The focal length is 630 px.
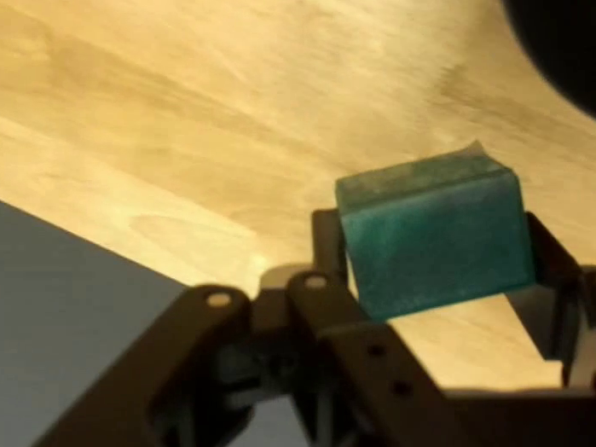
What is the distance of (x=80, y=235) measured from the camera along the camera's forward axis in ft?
1.46

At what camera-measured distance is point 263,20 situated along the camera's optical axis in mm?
323

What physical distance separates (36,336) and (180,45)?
302 mm

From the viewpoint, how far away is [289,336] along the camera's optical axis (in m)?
0.12

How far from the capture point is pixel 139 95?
0.37 meters

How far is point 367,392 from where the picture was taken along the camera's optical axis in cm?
8.7

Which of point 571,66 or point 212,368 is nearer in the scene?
point 212,368

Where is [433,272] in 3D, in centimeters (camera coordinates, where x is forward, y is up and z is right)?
(14.4, -1.1, 3.1)

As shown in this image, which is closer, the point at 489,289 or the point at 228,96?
the point at 489,289

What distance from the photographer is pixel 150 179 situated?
402 mm

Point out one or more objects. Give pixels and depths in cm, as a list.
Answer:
- green block [442, 243]: 14.2 cm

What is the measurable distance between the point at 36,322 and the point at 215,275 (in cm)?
17.9

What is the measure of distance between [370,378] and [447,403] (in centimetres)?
1.1

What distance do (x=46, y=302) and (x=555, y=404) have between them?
18.51 inches

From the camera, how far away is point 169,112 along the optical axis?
1.215 ft

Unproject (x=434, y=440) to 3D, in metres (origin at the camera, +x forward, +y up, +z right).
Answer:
(0.075, -0.026, 0.016)

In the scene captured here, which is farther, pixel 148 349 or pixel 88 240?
pixel 88 240

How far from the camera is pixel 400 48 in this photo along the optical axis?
12.23 inches
